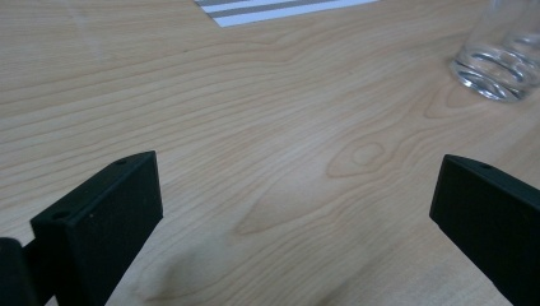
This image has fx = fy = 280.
the spot at pixel column 41, row 86 distance from lens ... 0.16 m
closest between the spot at pixel column 106, row 131 and the spot at pixel column 163, row 35 ... The spot at pixel column 106, row 131
camera-to-spot at pixel column 378, row 88 distance ... 0.21 m
